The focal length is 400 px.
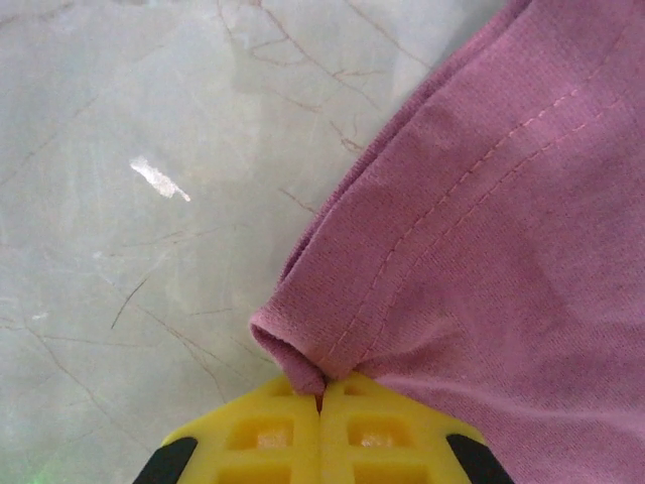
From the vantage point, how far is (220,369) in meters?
0.092

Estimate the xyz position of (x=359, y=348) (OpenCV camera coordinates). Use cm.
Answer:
(0.9, 2.1, 8.0)

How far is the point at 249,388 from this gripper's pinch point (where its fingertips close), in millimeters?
17

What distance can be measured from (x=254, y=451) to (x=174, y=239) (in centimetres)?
4.2

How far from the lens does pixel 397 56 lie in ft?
0.221

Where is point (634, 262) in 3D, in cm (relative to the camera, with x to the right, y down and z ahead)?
(6.5, 0.4, 8.0)

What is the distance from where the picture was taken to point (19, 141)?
7.1cm

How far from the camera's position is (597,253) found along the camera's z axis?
0.079m

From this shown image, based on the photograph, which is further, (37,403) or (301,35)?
(37,403)

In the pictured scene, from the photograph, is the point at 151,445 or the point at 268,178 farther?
the point at 151,445

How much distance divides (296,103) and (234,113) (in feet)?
0.037

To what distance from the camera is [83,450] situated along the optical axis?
0.101 m

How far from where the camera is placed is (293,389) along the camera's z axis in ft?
0.259

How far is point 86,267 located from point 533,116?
0.090 metres

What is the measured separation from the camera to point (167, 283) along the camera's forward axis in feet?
0.272

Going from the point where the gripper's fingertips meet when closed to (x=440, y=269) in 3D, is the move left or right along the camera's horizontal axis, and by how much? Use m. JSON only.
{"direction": "right", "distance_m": 0.024}

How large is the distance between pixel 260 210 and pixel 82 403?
67 mm

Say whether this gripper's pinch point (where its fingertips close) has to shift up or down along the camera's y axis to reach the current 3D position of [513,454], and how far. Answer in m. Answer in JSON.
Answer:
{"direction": "down", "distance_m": 0.018}

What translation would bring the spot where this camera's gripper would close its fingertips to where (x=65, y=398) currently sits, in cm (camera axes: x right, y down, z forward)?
(-6.2, 0.2, 0.2)

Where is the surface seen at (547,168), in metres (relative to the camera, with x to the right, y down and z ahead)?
(0.042, -0.013, 0.071)

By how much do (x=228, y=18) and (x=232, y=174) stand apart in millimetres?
26

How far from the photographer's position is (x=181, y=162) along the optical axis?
7.3 centimetres

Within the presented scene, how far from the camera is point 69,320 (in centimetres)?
8.6

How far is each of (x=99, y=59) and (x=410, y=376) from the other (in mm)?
86
